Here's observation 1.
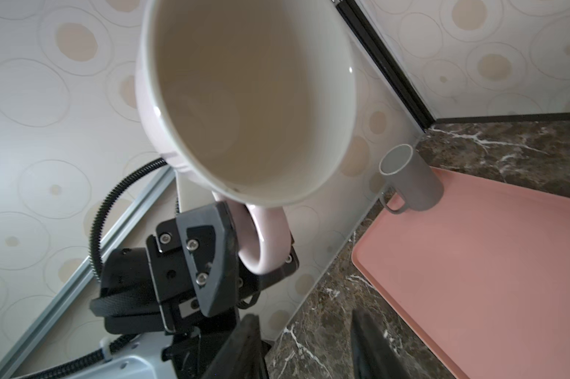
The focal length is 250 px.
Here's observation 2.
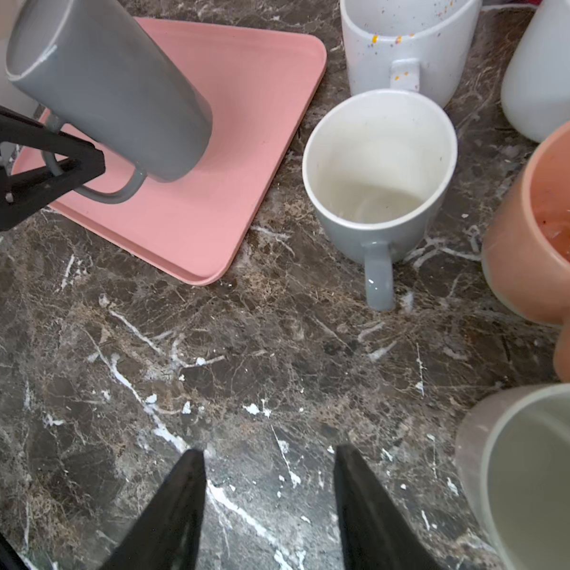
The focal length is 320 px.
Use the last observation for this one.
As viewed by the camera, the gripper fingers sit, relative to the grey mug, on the right.
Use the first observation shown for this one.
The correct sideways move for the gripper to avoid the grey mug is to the left.
